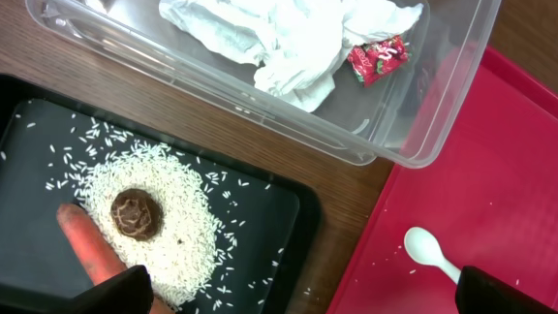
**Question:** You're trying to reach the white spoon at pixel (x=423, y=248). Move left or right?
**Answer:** Right

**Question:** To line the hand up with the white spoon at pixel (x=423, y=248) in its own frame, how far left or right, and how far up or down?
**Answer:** 12.6 cm right, 15.1 cm down

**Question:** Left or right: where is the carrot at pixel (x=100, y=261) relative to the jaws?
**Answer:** Left

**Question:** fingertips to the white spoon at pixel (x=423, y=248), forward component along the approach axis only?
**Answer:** 19.5 cm

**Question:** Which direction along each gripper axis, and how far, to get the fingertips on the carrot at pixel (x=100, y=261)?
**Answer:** 16.4 cm left, 10.2 cm down, 12.0 cm forward

